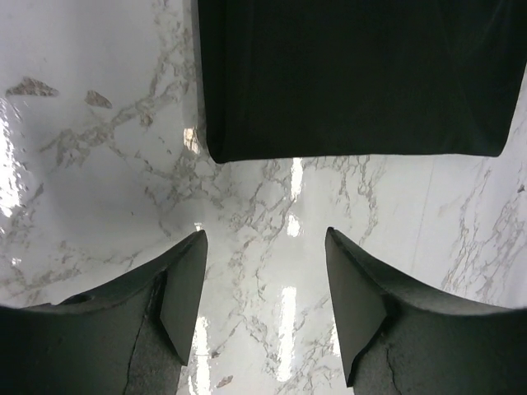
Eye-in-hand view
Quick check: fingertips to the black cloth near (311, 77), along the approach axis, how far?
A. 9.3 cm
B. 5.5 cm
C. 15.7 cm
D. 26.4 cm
B
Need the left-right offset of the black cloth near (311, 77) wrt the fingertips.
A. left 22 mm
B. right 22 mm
B
